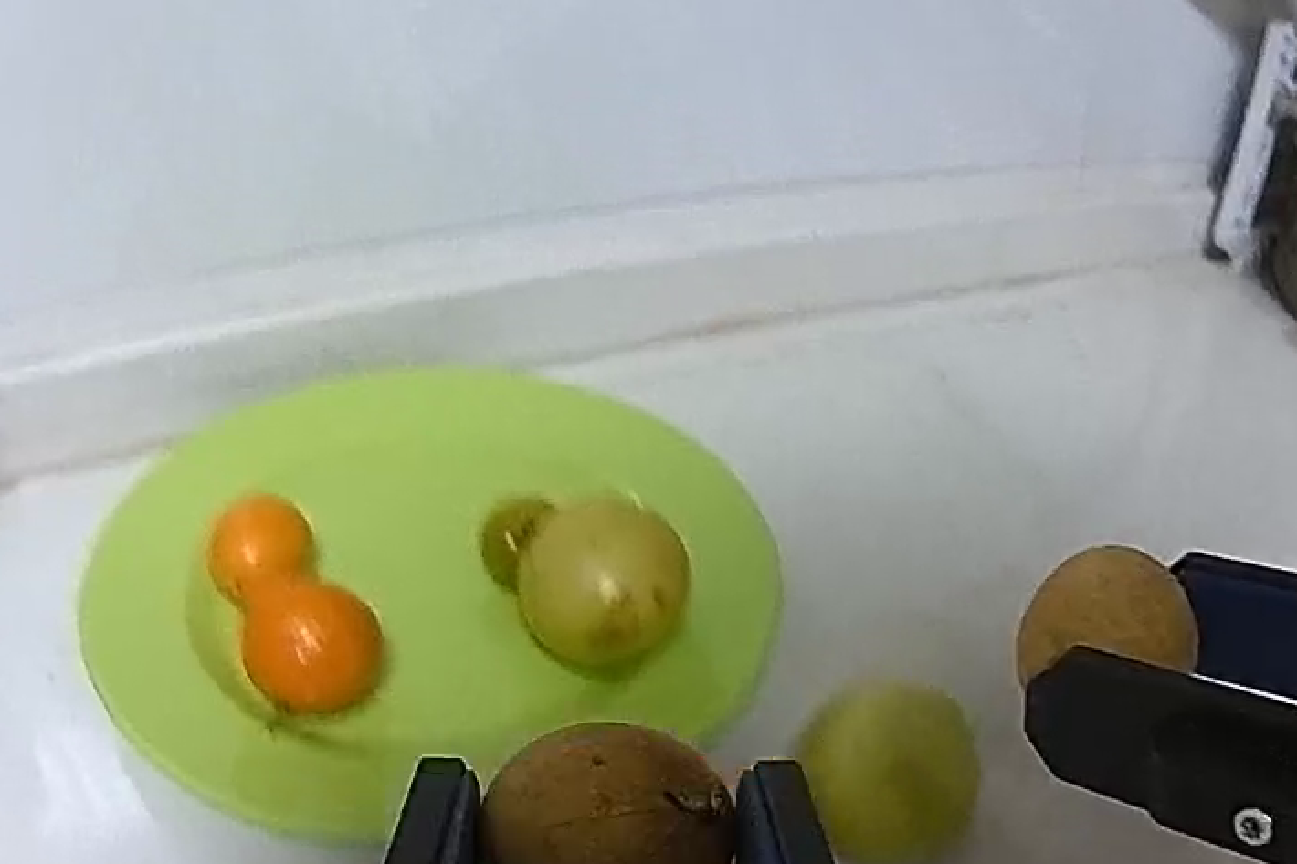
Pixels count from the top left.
Prompt: left or right: which way does the yellow-green fruit seen at [890, 775] go to reach the brown round fruit seen at [607, 839]?
Response: Left

Prompt: Against the yellow-green fruit seen at [890, 775], is the small green fruit seen at [516, 537] positioned right or left in this shot?
Response: Left

Prompt: Locate the yellow-green pear seen at [607, 578] first; is the yellow-green fruit seen at [890, 775] on its left or right side in the image?
Response: Right

Prompt: When the green plate seen at [676, 464] is moved to the yellow-green fruit seen at [890, 775], does it go right or left in the photo?
Response: Right

Prompt: would the yellow-green fruit seen at [890, 775] travel farther from the camera or closer to it on its way to the green plate seen at [676, 464]?
Response: Farther

Prompt: Which is true of the green plate seen at [676, 464] compared with the brown round fruit seen at [607, 839]: it is farther from the camera, or it is closer to the camera?
Response: Farther

